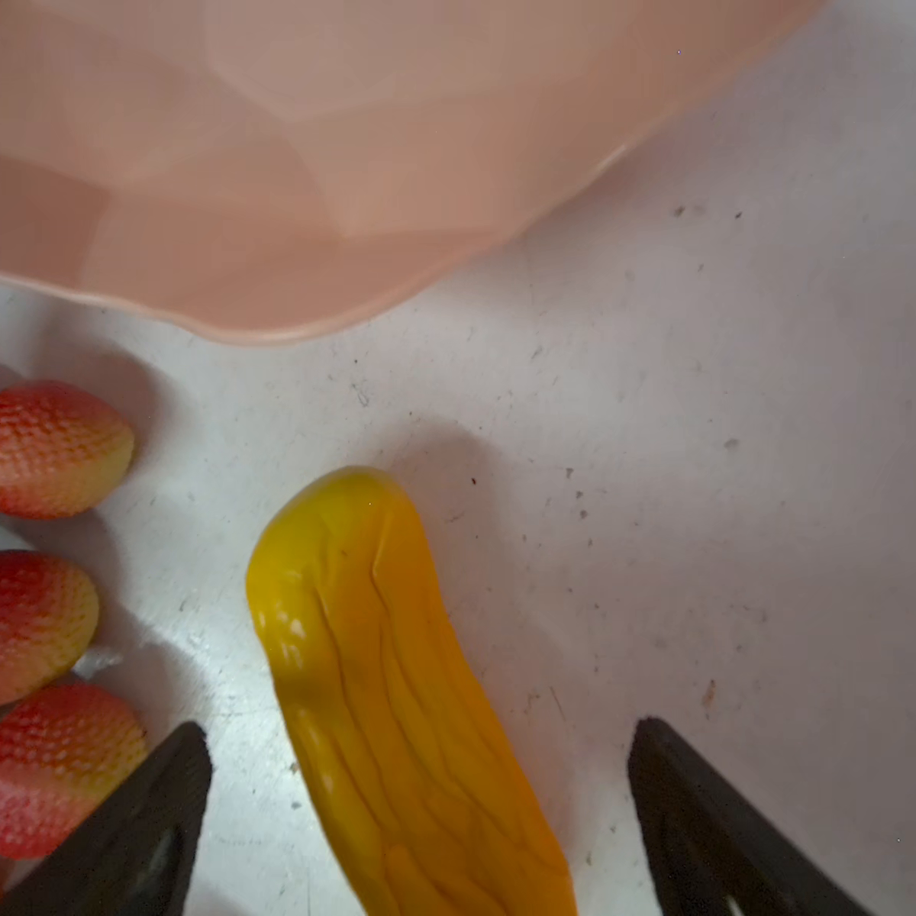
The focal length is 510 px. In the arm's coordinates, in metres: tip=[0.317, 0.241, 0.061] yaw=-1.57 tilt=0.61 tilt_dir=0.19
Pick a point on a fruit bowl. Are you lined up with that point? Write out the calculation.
Fruit bowl: pixel (224, 166)
Where the gripper would land if lowered straight down: (419, 709)
Offset right in the image ≈ -0.055 m
Offset up in the image ≈ 0.130 m
Image right, in the arm's axes = (cos(yaw), sin(yaw)) = (cos(-1.57), sin(-1.57)) = (0.001, -1.000)
Image up, in the arm's axes = (-sin(yaw), cos(yaw)) = (1.000, 0.001)
Move = offset right × image right + offset up × image up = -0.055 × (0.001, -1.000) + 0.130 × (1.000, 0.001) = (0.130, 0.055) m
New position = tip + move = (0.317, 0.241) + (0.130, 0.055) = (0.447, 0.296) m
Distance to move = √(0.130² + 0.055²) = 0.141 m
Lined up (within 0.02 m)? 0.141 ≥ 0.02, so no
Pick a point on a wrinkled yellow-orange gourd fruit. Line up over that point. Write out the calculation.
Wrinkled yellow-orange gourd fruit: pixel (438, 834)
Where the gripper would land if lowered straight down: (419, 709)
Offset right in the image ≈ 0.004 m
Offset up in the image ≈ -0.023 m
Image right, in the arm's axes = (cos(yaw), sin(yaw)) = (cos(-1.57), sin(-1.57)) = (0.001, -1.000)
Image up, in the arm's axes = (-sin(yaw), cos(yaw)) = (1.000, 0.001)
Move = offset right × image right + offset up × image up = 0.004 × (0.001, -1.000) + (-0.023) × (1.000, 0.001) = (-0.023, -0.004) m
New position = tip + move = (0.317, 0.241) + (-0.023, -0.004) = (0.294, 0.237) m
Distance to move = √((-0.023)² + (-0.004)²) = 0.023 m
Lined up before moving (within 0.02 m)? 0.023 ≥ 0.02, so no
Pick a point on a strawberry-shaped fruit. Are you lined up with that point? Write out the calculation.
Strawberry-shaped fruit: pixel (46, 765)
Where the gripper would land if lowered straight down: (419, 709)
Offset right in the image ≈ -0.087 m
Offset up in the image ≈ -0.014 m
Image right, in the arm's axes = (cos(yaw), sin(yaw)) = (cos(-1.57), sin(-1.57)) = (0.001, -1.000)
Image up, in the arm's axes = (-sin(yaw), cos(yaw)) = (1.000, 0.001)
Move = offset right × image right + offset up × image up = -0.087 × (0.001, -1.000) + (-0.014) × (1.000, 0.001) = (-0.014, 0.087) m
New position = tip + move = (0.317, 0.241) + (-0.014, 0.087) = (0.303, 0.328) m
Distance to move = √((-0.014)² + 0.087²) = 0.088 m
Lined up (within 0.02 m)? 0.088 ≥ 0.02, so no
